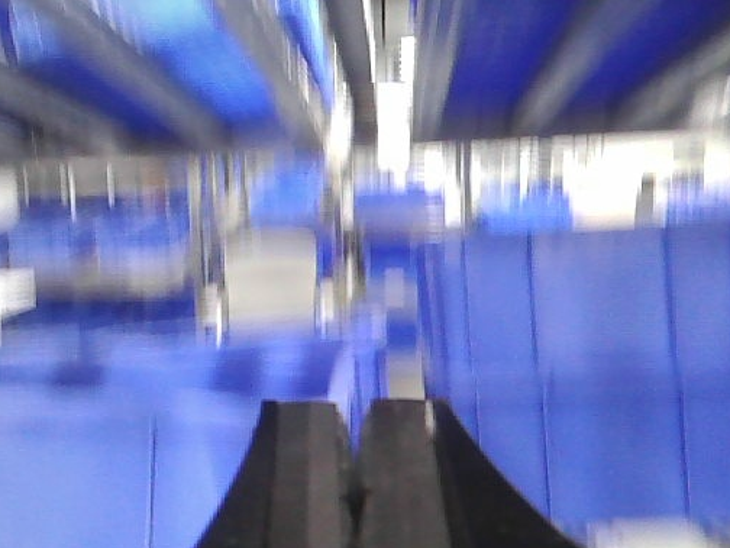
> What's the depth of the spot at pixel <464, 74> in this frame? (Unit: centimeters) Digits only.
87.0
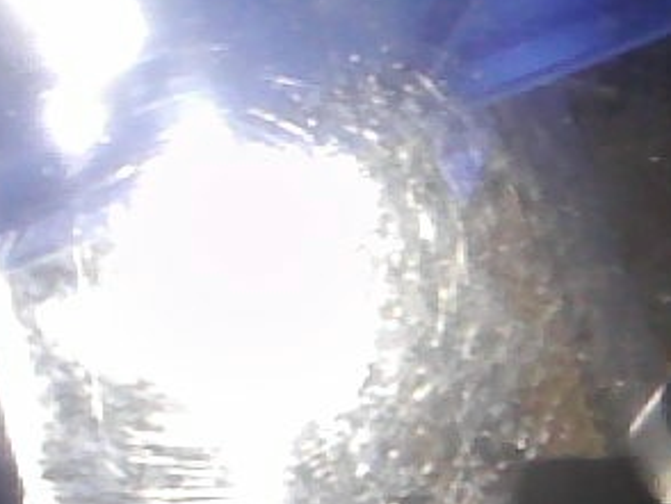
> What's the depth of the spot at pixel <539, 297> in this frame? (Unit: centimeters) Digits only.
23.3
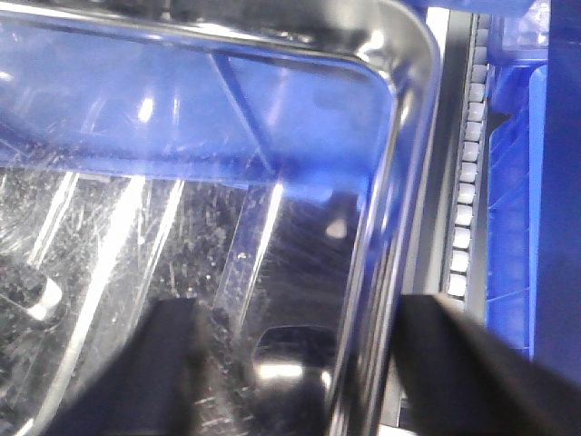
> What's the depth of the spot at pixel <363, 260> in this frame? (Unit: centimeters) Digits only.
17.1
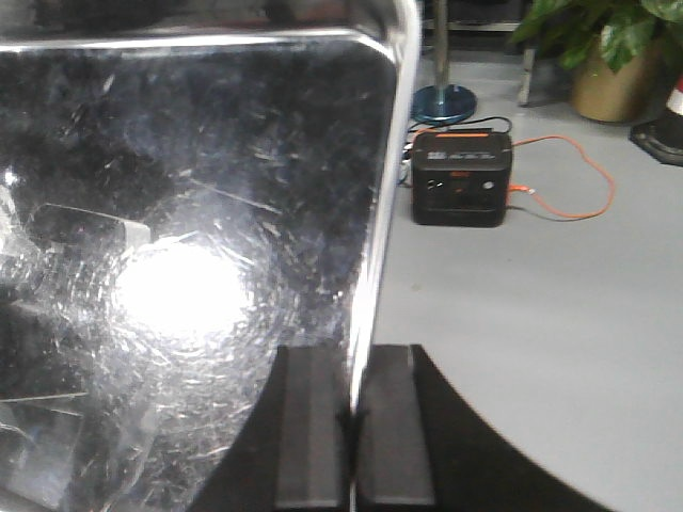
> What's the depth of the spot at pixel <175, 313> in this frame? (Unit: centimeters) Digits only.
15.1
